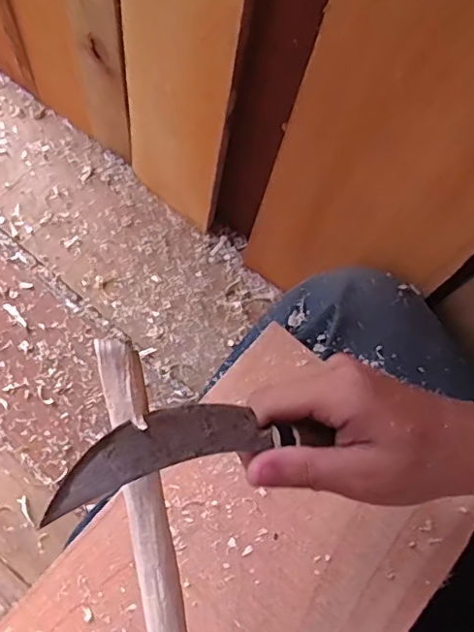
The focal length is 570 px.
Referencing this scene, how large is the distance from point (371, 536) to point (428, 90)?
0.930 feet

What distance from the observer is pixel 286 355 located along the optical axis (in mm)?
431

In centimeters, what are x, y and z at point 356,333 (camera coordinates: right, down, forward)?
(8.9, 1.6, 45.2)

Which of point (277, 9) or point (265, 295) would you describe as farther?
point (265, 295)

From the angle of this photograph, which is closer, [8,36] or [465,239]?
[465,239]

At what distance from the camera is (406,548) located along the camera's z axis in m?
0.395

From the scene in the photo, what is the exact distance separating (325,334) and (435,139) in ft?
0.502

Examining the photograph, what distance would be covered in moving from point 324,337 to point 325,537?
0.150 m

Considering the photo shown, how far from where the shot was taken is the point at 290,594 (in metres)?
0.371

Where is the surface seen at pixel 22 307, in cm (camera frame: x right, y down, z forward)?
(-24.7, -0.7, 63.9)

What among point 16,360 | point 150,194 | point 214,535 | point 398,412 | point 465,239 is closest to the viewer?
point 398,412

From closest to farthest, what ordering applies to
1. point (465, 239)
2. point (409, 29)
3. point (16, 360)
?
point (409, 29) → point (465, 239) → point (16, 360)

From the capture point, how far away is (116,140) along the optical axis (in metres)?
0.670

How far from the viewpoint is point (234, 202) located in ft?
2.116

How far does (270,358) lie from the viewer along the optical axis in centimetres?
42.8

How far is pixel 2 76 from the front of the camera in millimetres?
721

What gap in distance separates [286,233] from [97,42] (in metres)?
0.244

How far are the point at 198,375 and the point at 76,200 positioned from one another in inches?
10.03

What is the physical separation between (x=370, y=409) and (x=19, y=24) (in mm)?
551

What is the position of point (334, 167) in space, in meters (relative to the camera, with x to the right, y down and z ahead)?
(0.071, -0.109, 0.459)

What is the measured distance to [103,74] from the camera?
22.50 inches

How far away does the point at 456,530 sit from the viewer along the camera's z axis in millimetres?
401

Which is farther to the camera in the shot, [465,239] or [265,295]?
[265,295]
